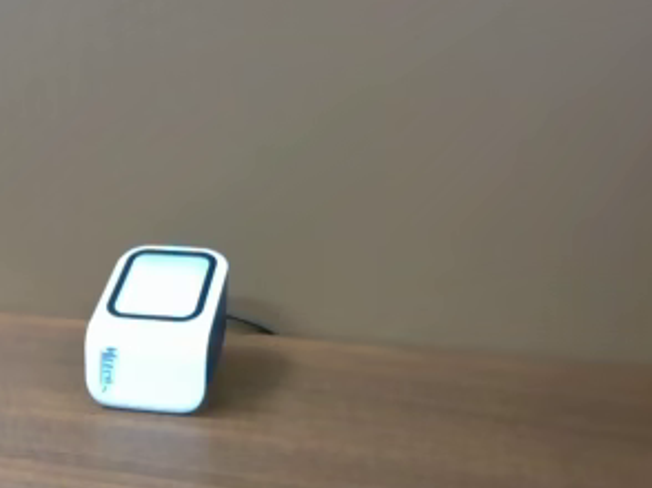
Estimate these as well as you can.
Is the scanner more than 6.5 inches wide, edge to edge? True or false?
false
what is distance of the scanner to the camera
Measure in inches. Just the number.
19.9
